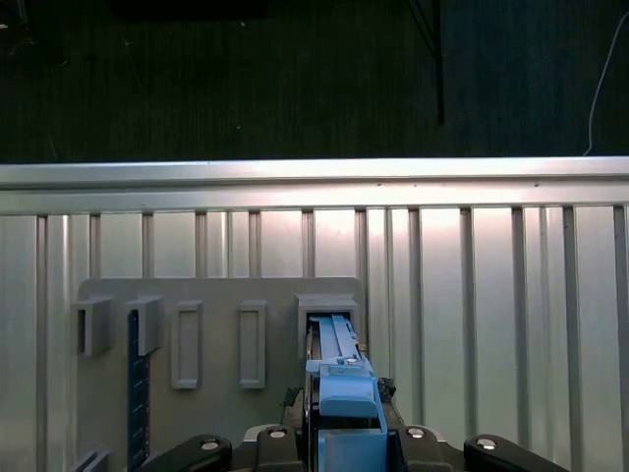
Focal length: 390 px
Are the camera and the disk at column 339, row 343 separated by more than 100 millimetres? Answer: yes
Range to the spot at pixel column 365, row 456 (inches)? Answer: The depth is 4.4 inches.
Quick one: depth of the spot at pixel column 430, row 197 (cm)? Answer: 29.2 centimetres, roughly.
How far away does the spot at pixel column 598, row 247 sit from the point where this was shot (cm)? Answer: The camera is 29.3 centimetres from the spot at pixel column 598, row 247.
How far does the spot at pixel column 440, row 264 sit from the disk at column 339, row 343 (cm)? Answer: Just about 14.0 centimetres.
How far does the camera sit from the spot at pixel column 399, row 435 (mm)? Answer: That's 108 millimetres.
